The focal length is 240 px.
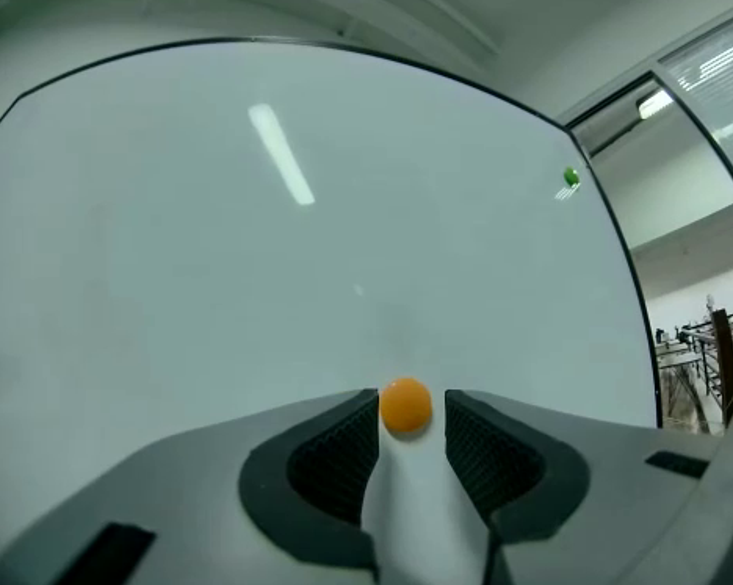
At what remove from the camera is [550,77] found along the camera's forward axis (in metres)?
0.794

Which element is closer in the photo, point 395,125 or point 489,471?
point 489,471

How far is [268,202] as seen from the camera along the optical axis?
150mm

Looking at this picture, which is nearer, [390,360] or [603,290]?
[390,360]

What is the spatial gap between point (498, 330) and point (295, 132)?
22.3 cm

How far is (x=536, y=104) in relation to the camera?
0.911 meters

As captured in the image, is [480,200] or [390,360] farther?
[480,200]

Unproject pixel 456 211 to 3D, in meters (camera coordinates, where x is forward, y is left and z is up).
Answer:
(0.175, -0.072, 0.066)

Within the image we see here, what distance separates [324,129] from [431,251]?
0.451 ft

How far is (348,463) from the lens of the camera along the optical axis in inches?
2.94

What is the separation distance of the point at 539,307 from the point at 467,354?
0.276 ft

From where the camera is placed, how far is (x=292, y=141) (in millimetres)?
167

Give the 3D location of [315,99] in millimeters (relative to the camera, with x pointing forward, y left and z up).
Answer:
(184, 55, 179)

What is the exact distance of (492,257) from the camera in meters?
0.169

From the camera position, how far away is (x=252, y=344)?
12.8cm

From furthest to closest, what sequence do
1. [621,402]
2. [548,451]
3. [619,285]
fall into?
[619,285] > [621,402] > [548,451]

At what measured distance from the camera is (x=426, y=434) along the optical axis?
0.420ft

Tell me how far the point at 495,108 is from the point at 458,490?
16.62 inches

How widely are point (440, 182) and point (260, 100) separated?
18.1 cm

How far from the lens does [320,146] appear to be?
170mm

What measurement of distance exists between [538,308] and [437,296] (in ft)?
0.310

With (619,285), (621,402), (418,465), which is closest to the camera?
(418,465)

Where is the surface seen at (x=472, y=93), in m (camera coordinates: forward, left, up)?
(0.241, -0.135, 0.279)
